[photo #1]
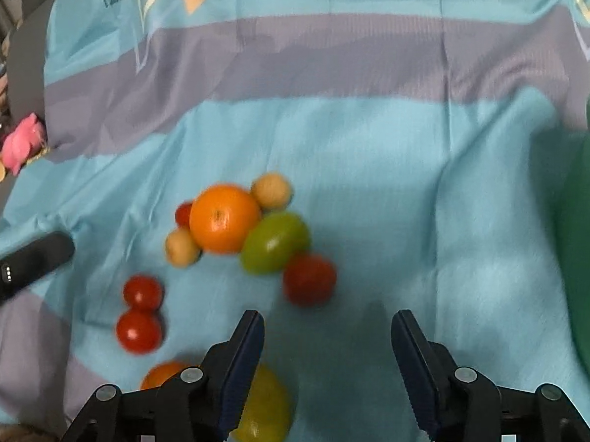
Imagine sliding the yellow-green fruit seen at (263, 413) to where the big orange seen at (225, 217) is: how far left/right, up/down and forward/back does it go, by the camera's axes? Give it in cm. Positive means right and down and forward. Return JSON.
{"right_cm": -3.1, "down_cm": -8.7, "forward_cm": 5.4}
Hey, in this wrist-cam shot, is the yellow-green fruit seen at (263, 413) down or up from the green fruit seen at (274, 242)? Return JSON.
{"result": "down"}
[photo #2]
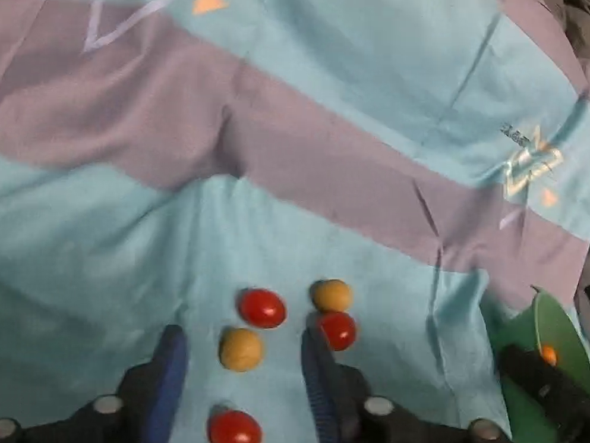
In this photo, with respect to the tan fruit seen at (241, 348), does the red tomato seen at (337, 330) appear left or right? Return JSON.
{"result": "right"}
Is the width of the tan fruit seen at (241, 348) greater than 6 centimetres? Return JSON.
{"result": false}
